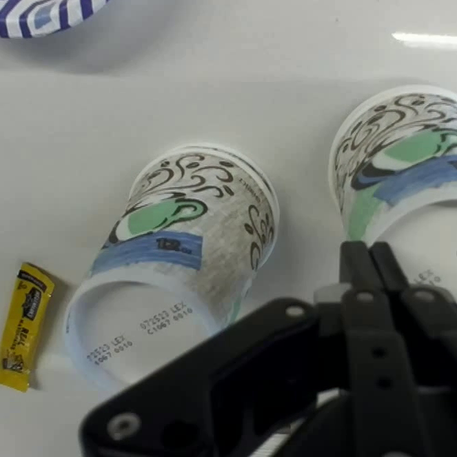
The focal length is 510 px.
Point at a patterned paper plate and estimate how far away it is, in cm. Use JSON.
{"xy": [19, 1], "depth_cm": 24.3}
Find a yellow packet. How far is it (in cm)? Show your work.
Position in the image: (24, 325)
Edges: (5, 322), (40, 331)
Span in the image = sqrt((40 - 5)**2 + (331 - 322)**2) = 36 px
True span ~ 2.6 cm
Distance = focal length * true span / span in the image = 510 * 2.6 / 36 = 36.8 cm
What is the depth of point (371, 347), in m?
0.100
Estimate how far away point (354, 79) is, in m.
0.271
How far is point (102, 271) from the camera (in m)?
0.191
